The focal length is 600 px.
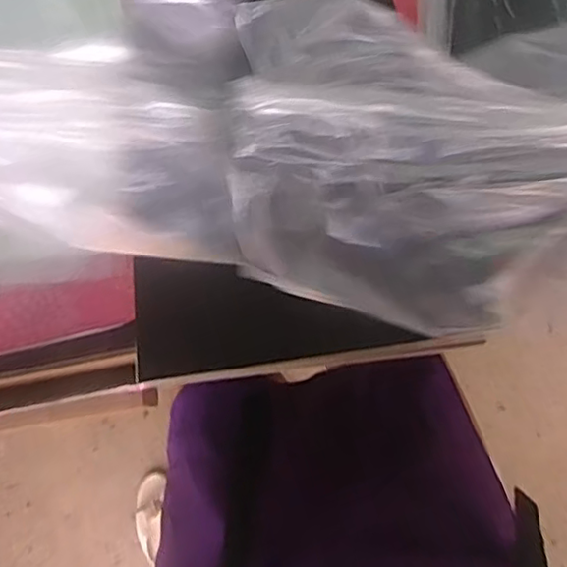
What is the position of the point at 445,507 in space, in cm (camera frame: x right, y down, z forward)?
(14.4, 18.8, 61.2)

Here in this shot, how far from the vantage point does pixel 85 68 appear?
344mm

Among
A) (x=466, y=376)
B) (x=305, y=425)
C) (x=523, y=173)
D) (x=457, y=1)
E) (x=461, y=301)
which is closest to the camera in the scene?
(x=523, y=173)

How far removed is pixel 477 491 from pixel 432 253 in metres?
0.351

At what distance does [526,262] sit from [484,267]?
23mm

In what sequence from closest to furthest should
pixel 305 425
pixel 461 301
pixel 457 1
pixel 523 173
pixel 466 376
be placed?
1. pixel 523 173
2. pixel 461 301
3. pixel 457 1
4. pixel 305 425
5. pixel 466 376

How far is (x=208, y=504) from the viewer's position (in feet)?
2.011

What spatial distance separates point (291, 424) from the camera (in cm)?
66.8

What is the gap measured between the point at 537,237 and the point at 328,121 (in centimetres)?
13.4

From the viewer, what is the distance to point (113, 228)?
36.5 centimetres

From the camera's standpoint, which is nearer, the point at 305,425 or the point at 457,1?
the point at 457,1

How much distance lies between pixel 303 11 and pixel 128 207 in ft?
0.521

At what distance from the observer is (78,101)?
0.326 meters

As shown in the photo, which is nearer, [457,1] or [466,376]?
[457,1]

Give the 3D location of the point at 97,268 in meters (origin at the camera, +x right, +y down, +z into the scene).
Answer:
(-0.154, -0.017, 0.503)

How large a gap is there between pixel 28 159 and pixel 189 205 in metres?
0.098

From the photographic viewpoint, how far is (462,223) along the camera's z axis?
1.140 ft

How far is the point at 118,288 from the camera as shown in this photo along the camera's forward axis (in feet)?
1.645

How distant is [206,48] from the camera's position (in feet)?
1.174

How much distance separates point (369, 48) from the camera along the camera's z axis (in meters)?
0.331

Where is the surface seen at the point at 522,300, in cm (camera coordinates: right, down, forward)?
(13.6, 0.4, 36.2)

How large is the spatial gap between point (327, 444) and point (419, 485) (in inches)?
3.61

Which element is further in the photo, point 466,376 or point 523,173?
point 466,376
